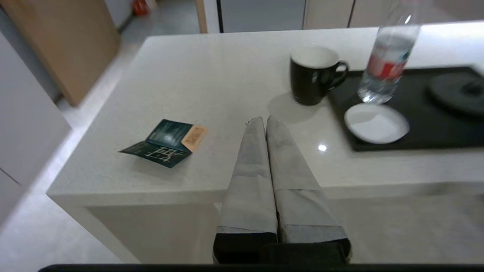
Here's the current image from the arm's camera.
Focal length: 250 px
Moving the bottle at column 397, row 35 over to the mug at column 316, row 62 requires a horizontal shift in the frame to the left.
Considering only the image's vertical axis, the way the bottle at column 397, row 35 lies from the tray at column 444, row 129 is up.
Vertical direction in the photo, the white saucer at column 375, row 122 to the bottle at column 397, row 35: up.
In this picture, the mug at column 316, row 62 is positioned, with respect to the tray at column 444, row 129, to the left.
